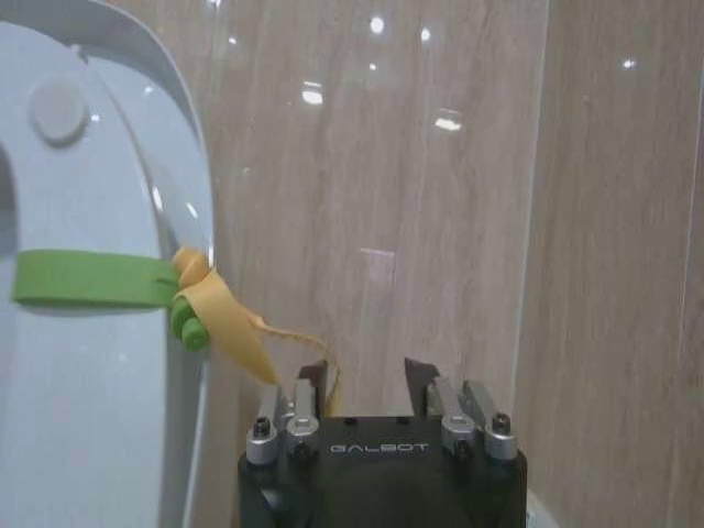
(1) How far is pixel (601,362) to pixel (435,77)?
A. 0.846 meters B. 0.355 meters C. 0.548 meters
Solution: B
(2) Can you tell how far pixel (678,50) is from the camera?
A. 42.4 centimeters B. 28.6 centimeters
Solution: B
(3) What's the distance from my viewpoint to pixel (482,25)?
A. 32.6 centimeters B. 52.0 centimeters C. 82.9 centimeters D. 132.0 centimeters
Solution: B
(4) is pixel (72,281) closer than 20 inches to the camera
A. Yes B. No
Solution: A
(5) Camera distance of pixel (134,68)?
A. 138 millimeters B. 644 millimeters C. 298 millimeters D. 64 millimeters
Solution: C
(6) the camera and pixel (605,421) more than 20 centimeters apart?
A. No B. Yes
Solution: B
